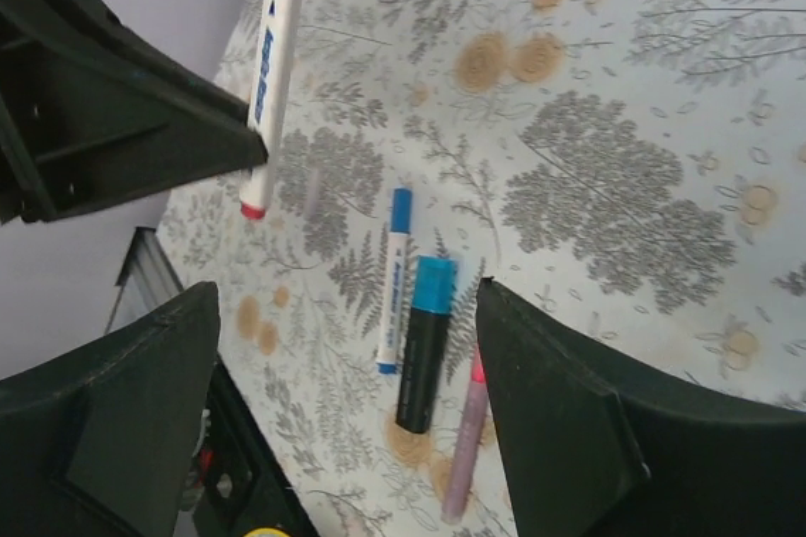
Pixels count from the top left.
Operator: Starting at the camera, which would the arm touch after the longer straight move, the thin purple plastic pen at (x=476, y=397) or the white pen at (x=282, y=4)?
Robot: The thin purple plastic pen.
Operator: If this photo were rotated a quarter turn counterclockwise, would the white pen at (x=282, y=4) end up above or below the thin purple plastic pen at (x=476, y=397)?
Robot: Below.
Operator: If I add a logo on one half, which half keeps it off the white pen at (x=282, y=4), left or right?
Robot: Right.
